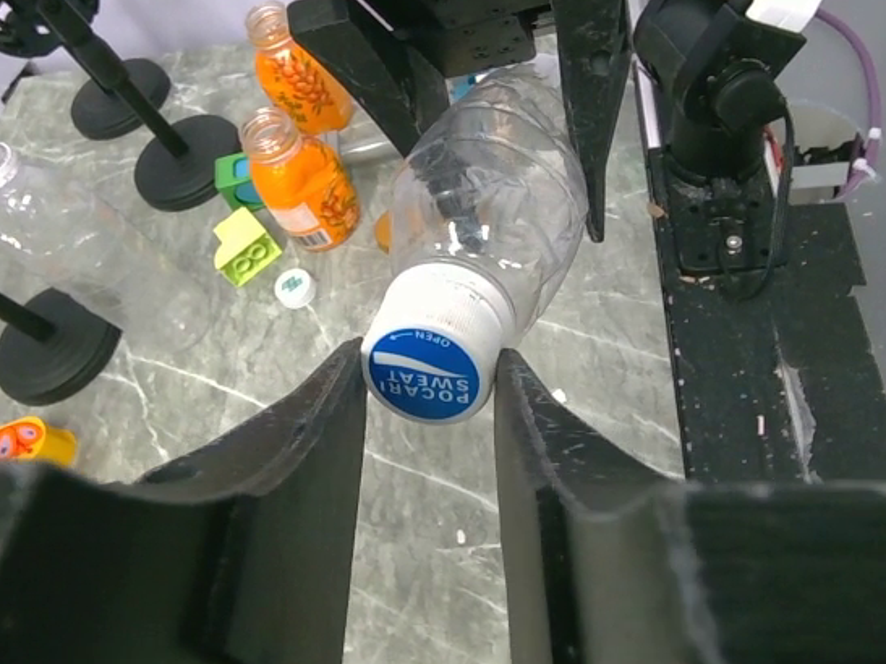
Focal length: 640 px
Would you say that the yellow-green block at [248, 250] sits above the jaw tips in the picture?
yes
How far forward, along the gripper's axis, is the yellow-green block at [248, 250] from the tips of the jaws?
26.1 cm
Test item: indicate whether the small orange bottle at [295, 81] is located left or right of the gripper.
left
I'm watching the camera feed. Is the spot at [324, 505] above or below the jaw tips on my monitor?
below
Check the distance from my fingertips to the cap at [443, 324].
2.4 cm
